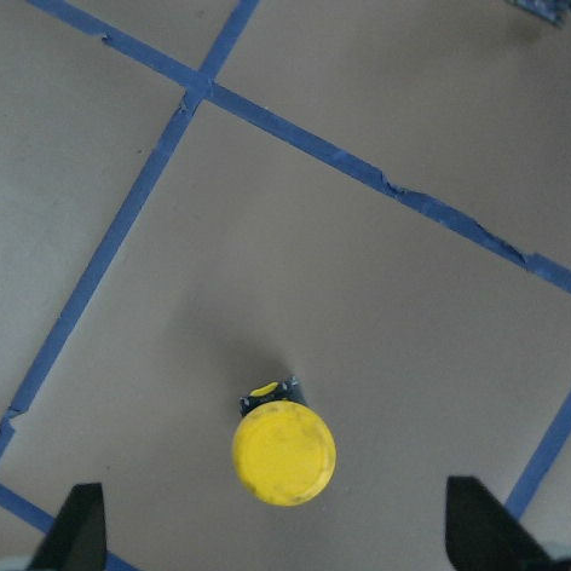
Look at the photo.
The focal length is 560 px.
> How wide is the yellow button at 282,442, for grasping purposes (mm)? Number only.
40
